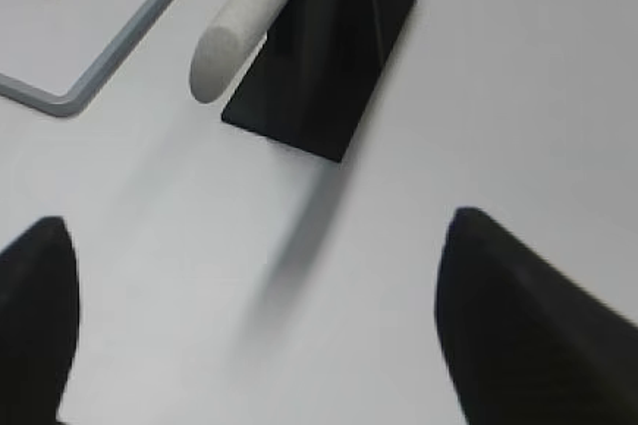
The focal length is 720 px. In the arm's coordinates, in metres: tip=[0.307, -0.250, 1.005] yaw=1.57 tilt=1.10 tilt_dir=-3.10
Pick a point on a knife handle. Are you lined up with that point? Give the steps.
Knife handle: pixel (260, 15)
Going straight down, the gripper lands: below the picture
Gap right in the picture ≈ -0.005 m
Gap up in the picture ≈ 0.159 m
Picture right, in the arm's axes = (cos(yaw), sin(yaw)) = (cos(1.57), sin(1.57)) = (0.001, 1.000)
Picture up, in the arm's axes = (-sin(yaw), cos(yaw)) = (-1.000, 0.001)
Move = gap right * picture right + gap up * picture up = -0.005 * (0.001, 1.000) + 0.159 * (-1.000, 0.001) = (-0.159, -0.005) m
Goal = tip + move = (0.307, -0.250) + (-0.159, -0.005) = (0.148, -0.255) m
Distance to move = sqrt((-0.159)^2 + (-0.005)^2) = 0.159 m
Lined up (within 0.02 m)? 0.159 >= 0.02, so no
